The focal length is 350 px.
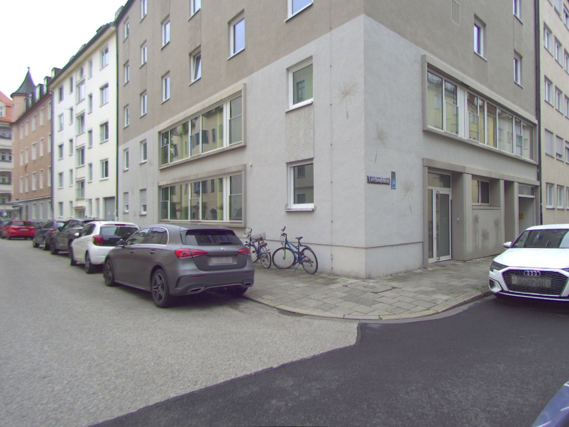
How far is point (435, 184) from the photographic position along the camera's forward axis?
12.4 m

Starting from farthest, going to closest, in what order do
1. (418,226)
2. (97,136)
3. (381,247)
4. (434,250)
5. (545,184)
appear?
(97,136)
(545,184)
(434,250)
(418,226)
(381,247)

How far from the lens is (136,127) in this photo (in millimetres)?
21447

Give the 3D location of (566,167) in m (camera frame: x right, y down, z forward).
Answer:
(16.70, -2.64, 20.52)

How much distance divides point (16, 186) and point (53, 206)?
57.5ft

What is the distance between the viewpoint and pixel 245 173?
39.9 ft

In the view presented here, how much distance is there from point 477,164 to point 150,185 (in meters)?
15.9

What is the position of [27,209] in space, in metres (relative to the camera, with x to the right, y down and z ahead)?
(-31.48, -0.47, 44.05)

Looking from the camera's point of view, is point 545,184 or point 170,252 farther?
point 545,184

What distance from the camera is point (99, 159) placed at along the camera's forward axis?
89.4 ft

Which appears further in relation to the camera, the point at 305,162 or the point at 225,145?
the point at 225,145

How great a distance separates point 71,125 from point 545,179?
1417 inches

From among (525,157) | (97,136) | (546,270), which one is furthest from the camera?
(97,136)

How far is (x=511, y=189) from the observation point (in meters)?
14.8

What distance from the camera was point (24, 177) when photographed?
45.4 meters

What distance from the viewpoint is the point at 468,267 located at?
9.94 metres

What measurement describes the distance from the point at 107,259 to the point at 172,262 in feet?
10.7

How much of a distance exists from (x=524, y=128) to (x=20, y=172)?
182 ft

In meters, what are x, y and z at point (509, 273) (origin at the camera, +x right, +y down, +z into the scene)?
(4.06, 1.04, 6.29)

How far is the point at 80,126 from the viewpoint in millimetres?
31100

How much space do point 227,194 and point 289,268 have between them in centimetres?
446

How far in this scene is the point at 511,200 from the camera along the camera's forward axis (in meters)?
14.8
